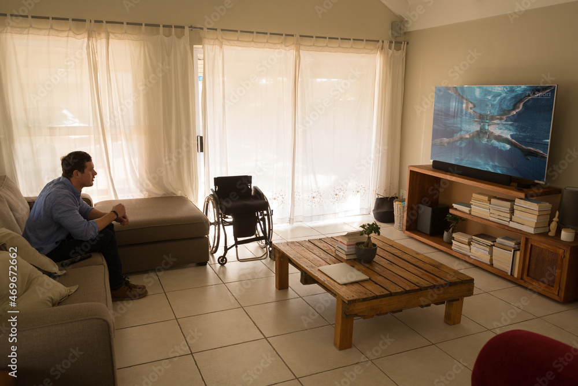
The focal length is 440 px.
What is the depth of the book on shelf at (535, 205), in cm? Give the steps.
Edge pixels: (515, 200), (551, 208)
True size ≈ 28.5 cm
Size in pixels = √((551 − 515)² + (208 − 200)²) = 37 px
Distance from the camera = focal length × true size ÷ size in pixels = 440 × 28.5 ÷ 37 = 338.9 cm
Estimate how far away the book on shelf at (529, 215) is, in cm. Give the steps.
Edge pixels: (513, 213), (549, 218)
True size ≈ 27.9 cm
Size in pixels = √((549 − 513)² + (218 − 213)²) = 36 px
Distance from the camera = focal length × true size ÷ size in pixels = 440 × 27.9 ÷ 36 = 341.0 cm
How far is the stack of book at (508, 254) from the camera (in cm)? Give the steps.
Edge pixels: (508, 236), (509, 274)
True size ≈ 31.4 cm
Size in pixels = √((509 − 508)² + (274 − 236)²) = 38 px
Distance from the camera = focal length × true size ÷ size in pixels = 440 × 31.4 ÷ 38 = 363.6 cm
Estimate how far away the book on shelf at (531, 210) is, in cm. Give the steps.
Edge pixels: (513, 208), (550, 213)
True size ≈ 28.6 cm
Size in pixels = √((550 − 513)² + (213 − 208)²) = 37 px
Distance from the camera = focal length × true size ÷ size in pixels = 440 × 28.6 ÷ 37 = 340.1 cm
